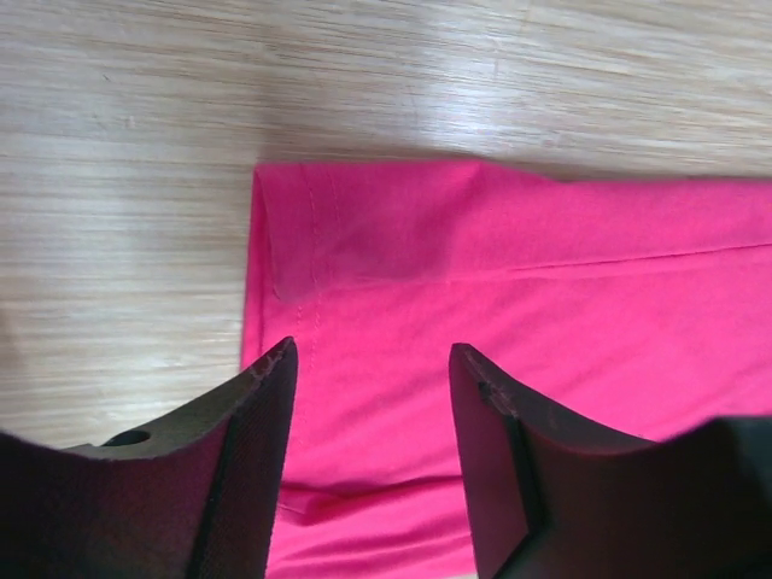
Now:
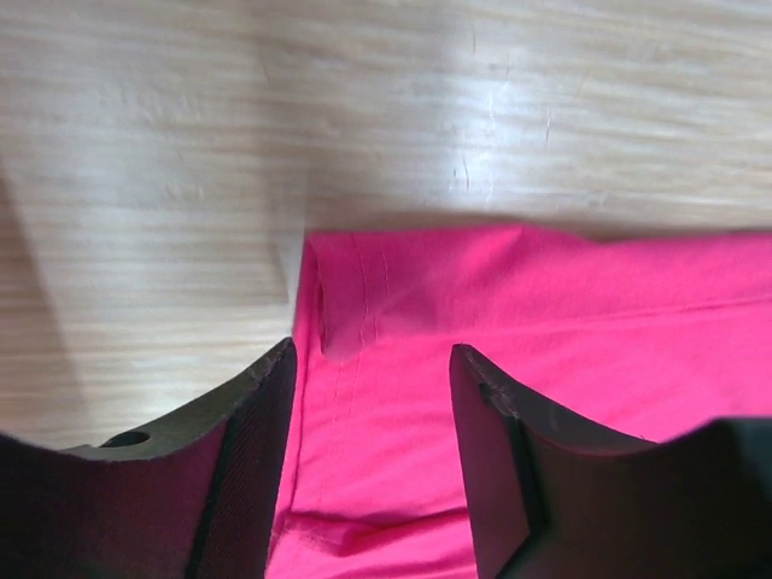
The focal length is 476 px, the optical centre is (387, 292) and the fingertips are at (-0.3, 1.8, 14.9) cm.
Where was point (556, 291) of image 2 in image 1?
[517, 233]
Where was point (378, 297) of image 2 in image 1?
[326, 234]
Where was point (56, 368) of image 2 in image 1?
out of view
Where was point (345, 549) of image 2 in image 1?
[309, 518]
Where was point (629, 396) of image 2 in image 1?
[597, 354]
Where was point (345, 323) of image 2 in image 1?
[294, 262]
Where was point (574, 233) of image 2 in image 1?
[532, 170]
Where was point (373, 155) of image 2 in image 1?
[314, 81]
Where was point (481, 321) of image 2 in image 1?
[440, 263]
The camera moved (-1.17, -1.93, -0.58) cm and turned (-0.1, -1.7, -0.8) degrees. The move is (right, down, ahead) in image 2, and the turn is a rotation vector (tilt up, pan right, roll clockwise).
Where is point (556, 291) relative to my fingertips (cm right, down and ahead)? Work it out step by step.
Match in image 1: (517, 233)
Lens distortion: small
Corrected for the turn = (517, 233) rotated by (0.1, 1.7, 0.8) degrees = (533, 234)
Shift in y = 234 − 291 = -57 px
Pixels from centre = 234 − 292 = -58 px
Depth = (focal length × move down − pixels from centre × move ahead) / shift = (476 × (-1.93) − (-58) × (-0.58)) / (-57) = (-918.68 − 33.64) / (-57) = -952.32 / (-57) = 16.7 cm
Right of the camera = (x − centre x) × depth / focal length = (556 − 387) × 16.7 / 476 = 5.9 cm
Down from the camera = (y − centre y) × depth / focal length = (291 − 292) × 16.7 / 476 = 0.0 cm
From the fingertips = (right, down, depth) − fingertips = (5.9, 0.0, 16.7) − (-0.3, 1.8, 14.9) = (6.2, -1.8, 1.8) cm
Would closing now pinch that exact spot? no
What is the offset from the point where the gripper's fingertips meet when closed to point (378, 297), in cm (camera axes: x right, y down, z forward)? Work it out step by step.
Match in image 1: (326, 234)
Lens distortion: small
Corrected for the turn = (326, 234) rotated by (0.1, 1.7, 0.8) degrees = (341, 233)
Shift in y = 233 − 297 = -64 px
Pixels from centre = 233 − 292 = -59 px
Depth = (focal length × move down − pixels from centre × move ahead) / shift = (476 × (-1.93) − (-59) × (-0.58)) / (-64) = (-918.68 − 34.22) / (-64) = -952.9 / (-64) = 14.9 cm
Right of the camera = (x − centre x) × depth / focal length = (378 − 387) × 14.9 / 476 = -0.3 cm
Down from the camera = (y − centre y) × depth / focal length = (297 − 292) × 14.9 / 476 = 0.2 cm
From the fingertips = (right, down, depth) − fingertips = (-0.3, 0.2, 14.9) − (-0.3, 1.8, 14.9) = (0.0, -1.6, 0.0) cm
Would closing now pinch that exact spot? maybe
